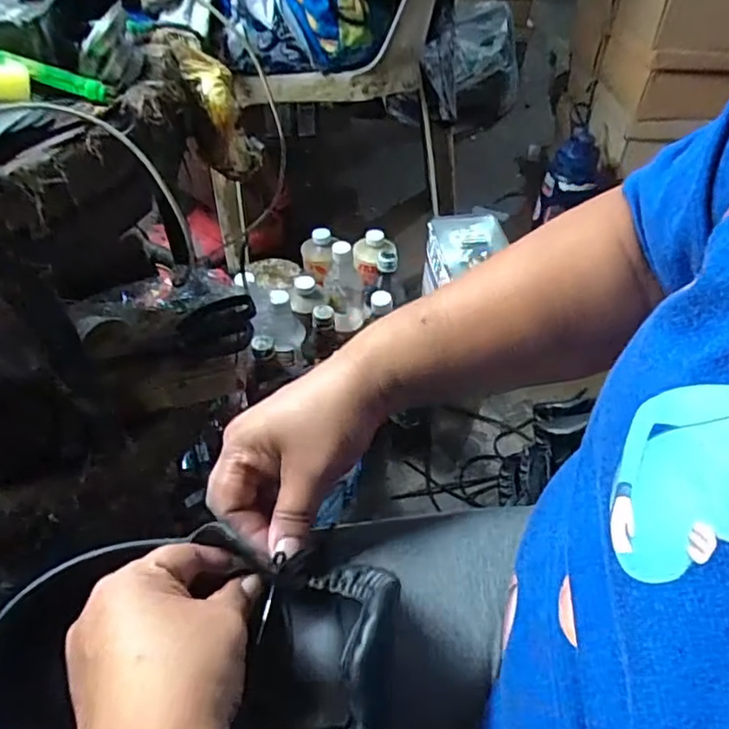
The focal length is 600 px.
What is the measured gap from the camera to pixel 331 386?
323 millimetres

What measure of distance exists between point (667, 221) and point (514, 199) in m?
1.192

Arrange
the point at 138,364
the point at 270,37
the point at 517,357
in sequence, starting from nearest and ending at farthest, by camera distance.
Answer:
1. the point at 517,357
2. the point at 138,364
3. the point at 270,37

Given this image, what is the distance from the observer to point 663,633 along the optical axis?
147mm

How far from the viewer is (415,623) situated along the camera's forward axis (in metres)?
0.308

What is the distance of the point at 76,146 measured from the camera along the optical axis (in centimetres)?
39.1

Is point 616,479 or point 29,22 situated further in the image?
point 29,22

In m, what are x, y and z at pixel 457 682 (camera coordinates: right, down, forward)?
(0.047, 0.160, 0.294)

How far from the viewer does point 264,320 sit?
0.847 meters

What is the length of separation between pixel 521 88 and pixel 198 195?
3.190 feet

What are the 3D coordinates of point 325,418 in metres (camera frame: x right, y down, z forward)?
(-0.020, 0.029, 0.314)

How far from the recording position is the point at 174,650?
22.4 centimetres

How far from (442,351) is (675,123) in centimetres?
91.2

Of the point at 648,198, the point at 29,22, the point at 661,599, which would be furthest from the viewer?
the point at 29,22

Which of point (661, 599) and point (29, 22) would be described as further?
point (29, 22)

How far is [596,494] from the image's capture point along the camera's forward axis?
188mm

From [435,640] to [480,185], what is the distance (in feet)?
4.737

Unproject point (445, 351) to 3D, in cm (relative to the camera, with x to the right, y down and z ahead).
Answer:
(4.5, -0.7, 32.7)

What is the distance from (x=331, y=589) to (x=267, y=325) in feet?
1.923

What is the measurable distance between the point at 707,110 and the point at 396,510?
820 mm

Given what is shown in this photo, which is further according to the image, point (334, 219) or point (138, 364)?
point (334, 219)

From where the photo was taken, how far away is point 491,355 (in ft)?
1.088

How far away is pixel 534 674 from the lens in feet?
0.684
